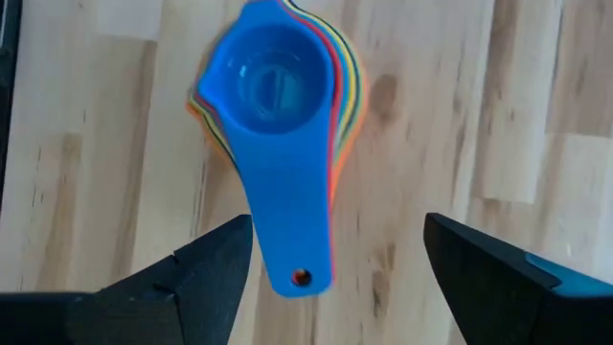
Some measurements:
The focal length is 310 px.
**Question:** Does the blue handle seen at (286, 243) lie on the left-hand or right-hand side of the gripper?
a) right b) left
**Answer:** b

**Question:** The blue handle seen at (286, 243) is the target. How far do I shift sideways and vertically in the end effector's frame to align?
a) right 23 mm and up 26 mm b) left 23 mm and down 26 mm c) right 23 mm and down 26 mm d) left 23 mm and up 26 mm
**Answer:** b

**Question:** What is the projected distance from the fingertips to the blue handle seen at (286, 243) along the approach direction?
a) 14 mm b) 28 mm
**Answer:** b

